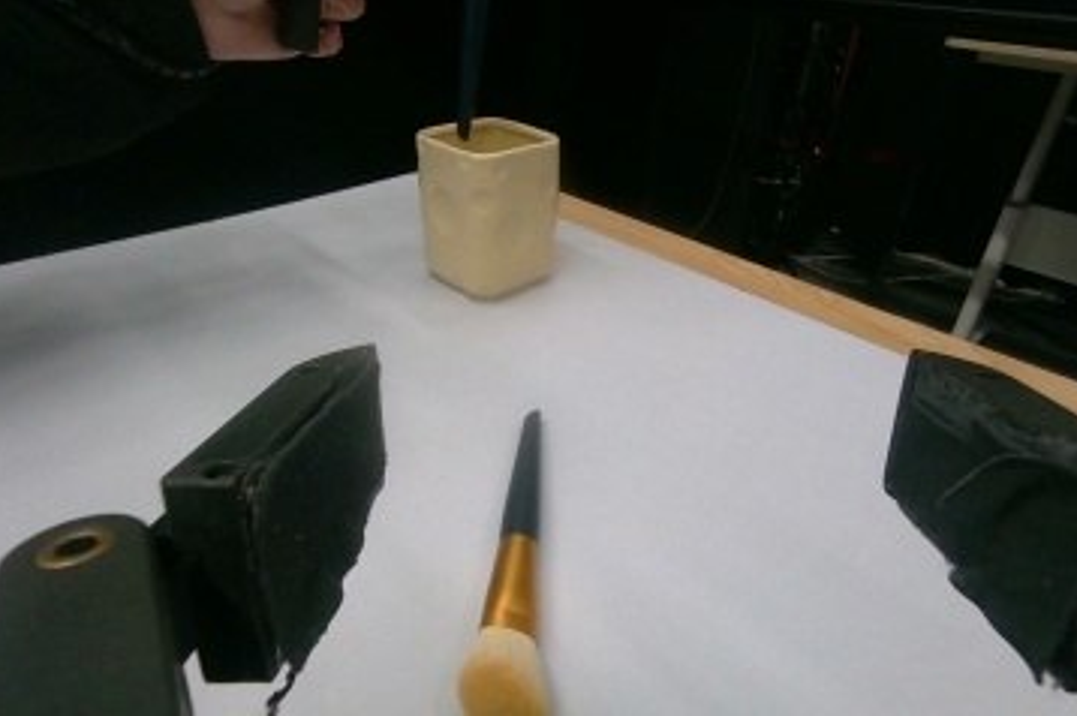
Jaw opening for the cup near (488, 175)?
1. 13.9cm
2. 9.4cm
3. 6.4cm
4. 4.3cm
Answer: 2
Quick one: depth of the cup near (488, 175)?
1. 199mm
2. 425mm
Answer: 2
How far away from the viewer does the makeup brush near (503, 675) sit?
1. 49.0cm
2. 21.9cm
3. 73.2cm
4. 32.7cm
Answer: 2
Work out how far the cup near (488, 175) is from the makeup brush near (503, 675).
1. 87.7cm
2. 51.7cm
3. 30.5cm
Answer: 3
